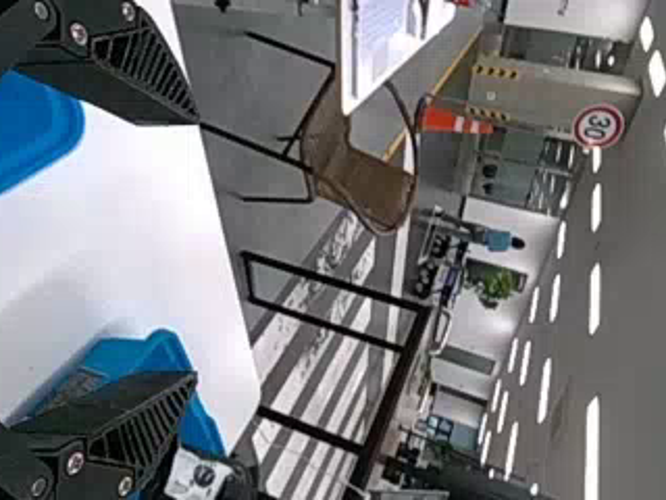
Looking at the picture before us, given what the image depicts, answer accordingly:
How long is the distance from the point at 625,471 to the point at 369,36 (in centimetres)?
441.9

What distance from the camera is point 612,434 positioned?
167.46 inches

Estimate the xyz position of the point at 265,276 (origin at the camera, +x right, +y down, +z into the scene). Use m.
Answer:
(-0.375, 0.146, 2.560)

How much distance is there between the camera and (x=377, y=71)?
3.894ft

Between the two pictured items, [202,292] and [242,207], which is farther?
[242,207]

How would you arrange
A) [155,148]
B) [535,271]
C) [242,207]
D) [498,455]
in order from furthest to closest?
[535,271] → [498,455] → [242,207] → [155,148]

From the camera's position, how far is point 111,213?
0.457m

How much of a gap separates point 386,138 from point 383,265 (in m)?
1.630

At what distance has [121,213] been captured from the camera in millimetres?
468

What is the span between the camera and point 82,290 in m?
0.449

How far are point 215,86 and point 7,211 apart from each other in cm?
149.8

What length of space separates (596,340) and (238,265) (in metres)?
5.199

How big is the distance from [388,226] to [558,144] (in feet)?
29.941

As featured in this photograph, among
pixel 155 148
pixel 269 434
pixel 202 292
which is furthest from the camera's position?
pixel 269 434

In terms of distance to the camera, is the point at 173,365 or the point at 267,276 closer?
the point at 173,365

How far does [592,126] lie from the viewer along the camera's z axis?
14.067 ft

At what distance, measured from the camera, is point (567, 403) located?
20.031 ft

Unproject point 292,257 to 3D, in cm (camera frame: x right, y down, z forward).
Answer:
(-24.6, 4.5, 281.4)

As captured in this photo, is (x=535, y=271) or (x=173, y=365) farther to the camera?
(x=535, y=271)

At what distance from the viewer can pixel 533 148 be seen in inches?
372.97

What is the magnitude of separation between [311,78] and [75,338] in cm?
217.9

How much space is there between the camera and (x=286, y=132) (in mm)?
2306

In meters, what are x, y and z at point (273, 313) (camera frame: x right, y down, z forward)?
(-0.356, 0.386, 2.769)
